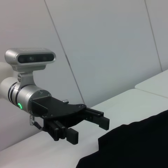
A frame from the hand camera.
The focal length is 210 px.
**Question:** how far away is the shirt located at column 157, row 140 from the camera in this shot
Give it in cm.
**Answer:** The depth is 47.7 cm.

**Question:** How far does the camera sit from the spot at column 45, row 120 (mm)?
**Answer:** The depth is 367 mm.

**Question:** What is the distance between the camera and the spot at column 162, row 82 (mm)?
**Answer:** 799 mm or so.

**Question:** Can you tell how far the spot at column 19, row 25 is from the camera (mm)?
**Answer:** About 753 mm from the camera.

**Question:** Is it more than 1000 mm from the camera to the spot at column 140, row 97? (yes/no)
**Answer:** no

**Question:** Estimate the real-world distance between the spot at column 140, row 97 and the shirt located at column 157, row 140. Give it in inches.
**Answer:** 11.1 in or so.

